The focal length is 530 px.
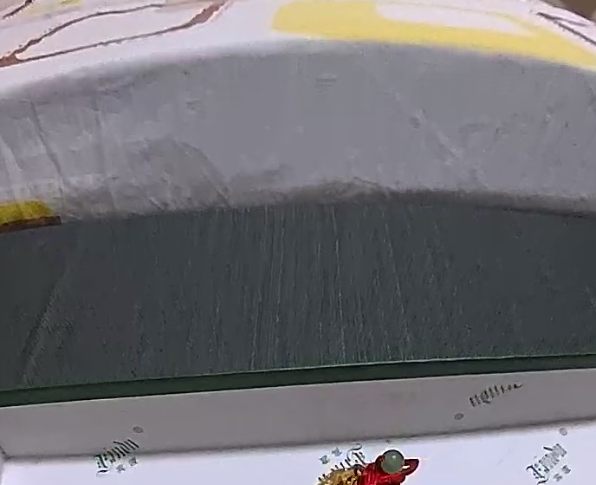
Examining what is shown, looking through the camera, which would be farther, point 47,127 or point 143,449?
point 47,127

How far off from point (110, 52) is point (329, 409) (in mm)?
329

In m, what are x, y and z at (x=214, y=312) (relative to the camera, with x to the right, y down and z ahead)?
(-0.040, 0.033, 0.250)

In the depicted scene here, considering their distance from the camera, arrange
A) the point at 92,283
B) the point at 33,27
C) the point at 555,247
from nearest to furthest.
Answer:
the point at 92,283 < the point at 555,247 < the point at 33,27

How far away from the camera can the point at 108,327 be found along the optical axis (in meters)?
0.243

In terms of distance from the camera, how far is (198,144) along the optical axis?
0.342m

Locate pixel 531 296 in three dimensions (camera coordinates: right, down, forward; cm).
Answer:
(12.1, 2.4, 25.8)

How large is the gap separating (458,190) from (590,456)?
0.219 meters

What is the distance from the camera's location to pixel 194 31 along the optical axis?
0.397 meters

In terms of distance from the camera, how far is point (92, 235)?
0.319 meters

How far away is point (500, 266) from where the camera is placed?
27.9cm

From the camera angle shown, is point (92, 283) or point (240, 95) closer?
point (92, 283)

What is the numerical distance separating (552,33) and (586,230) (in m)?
0.238

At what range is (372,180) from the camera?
34.6 centimetres

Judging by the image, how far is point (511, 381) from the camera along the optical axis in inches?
6.16

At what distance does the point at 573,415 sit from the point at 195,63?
0.294 metres

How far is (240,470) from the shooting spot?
15.8 cm

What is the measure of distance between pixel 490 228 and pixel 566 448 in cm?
17.3

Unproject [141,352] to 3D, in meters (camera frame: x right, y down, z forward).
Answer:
(-0.071, 0.047, 0.229)

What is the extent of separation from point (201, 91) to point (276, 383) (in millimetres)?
237

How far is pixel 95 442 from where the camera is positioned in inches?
6.24

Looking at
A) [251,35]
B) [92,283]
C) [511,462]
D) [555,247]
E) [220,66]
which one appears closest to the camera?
[511,462]

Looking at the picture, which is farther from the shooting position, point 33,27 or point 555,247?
point 33,27
